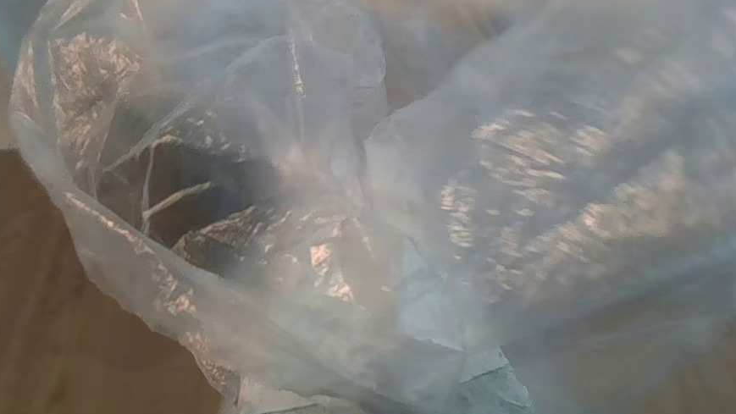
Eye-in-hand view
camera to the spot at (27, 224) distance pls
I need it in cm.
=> 85.0 centimetres.
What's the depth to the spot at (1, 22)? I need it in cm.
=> 77.7 centimetres.
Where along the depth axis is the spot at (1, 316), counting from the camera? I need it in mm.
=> 749 millimetres.
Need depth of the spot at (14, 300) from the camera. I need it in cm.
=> 76.6 centimetres.
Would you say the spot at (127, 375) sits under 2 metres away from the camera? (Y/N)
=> Y.
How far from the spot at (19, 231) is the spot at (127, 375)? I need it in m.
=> 0.339 metres.
